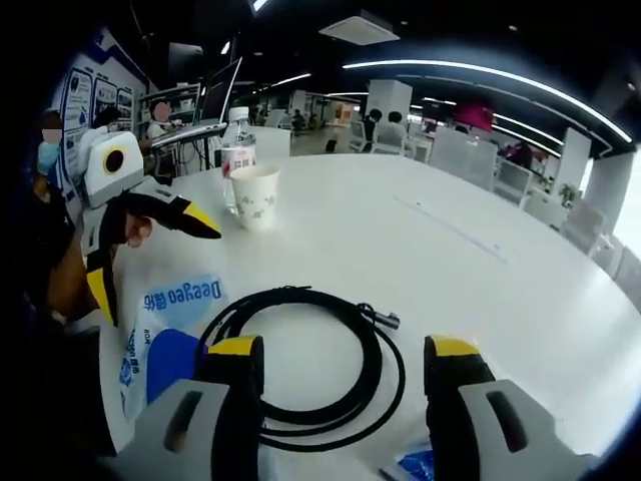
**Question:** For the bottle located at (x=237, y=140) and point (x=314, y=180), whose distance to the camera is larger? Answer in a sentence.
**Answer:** It would be point (x=314, y=180).

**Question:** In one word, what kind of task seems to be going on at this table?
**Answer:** Manipulation

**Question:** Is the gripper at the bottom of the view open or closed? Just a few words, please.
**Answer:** It's open

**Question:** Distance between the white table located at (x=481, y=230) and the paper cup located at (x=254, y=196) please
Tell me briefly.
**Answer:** About 44.2cm.

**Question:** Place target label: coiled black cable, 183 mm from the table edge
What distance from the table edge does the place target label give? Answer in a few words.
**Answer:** 183 mm

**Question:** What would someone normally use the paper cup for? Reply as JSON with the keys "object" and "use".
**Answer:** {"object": "paper cup", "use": "holding a drink"}

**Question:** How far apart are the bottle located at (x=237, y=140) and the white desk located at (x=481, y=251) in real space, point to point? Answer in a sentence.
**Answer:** I get 44.5cm.

